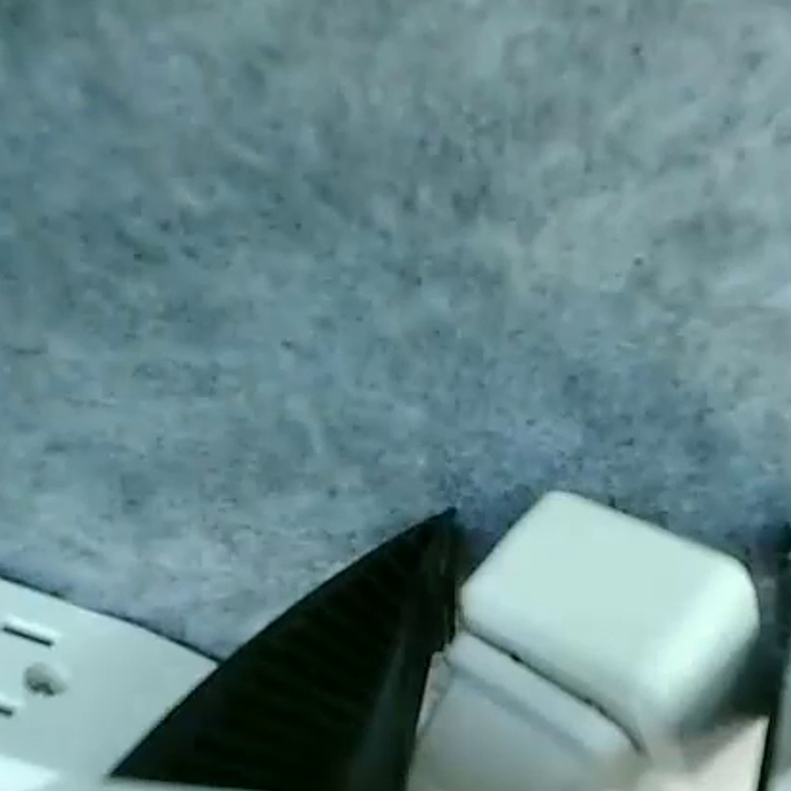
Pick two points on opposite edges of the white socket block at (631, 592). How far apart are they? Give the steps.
True span ~ 2.2 cm
Edges: (566, 686), (671, 536)
Span in pixels = sqrt((671 - 566)**2 + (686 - 536)**2) = 183 px
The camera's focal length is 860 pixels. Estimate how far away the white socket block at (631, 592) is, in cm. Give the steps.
Distance = focal length * true span / span in pixels = 860 * 2.2 / 183 = 10.3 cm
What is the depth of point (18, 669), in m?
0.113
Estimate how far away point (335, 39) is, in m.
0.087
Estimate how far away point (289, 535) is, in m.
0.118
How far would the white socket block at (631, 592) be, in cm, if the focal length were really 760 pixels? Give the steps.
Distance = focal length * true span / span in pixels = 760 * 2.2 / 183 = 9.1 cm
